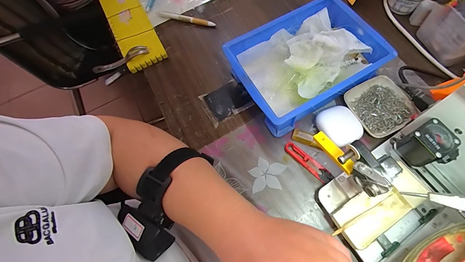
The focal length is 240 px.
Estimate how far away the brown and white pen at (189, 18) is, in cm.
53.8
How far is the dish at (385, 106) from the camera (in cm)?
41.3
